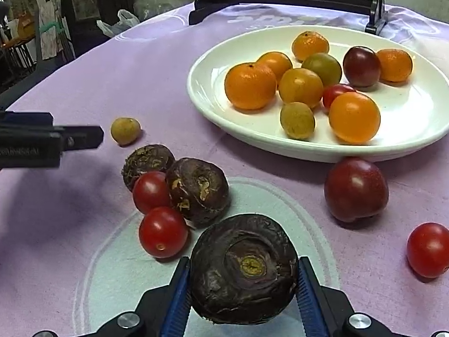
Q1. Once the picture is given a quarter turn to the left, is the cherry tomato at column 431, row 249 positioned lower or higher than the dark wrinkled fruit at column 244, row 258?
A1. higher

Q2. Which side edge, right or left, would the white plate at column 418, row 112 leave the frame through if it took the shortest horizontal path out?
A2. right

Q3. Which is horizontally closer to the image's right edge, the dark wrinkled fruit at column 244, row 258 or the red tomato at column 151, row 188?
A3. the dark wrinkled fruit

Q4. If you nudge a selection box from the cherry tomato at column 431, row 249 to the red tomato at column 151, row 188 on this image using arrow keys, do you press left or right?
A4. left

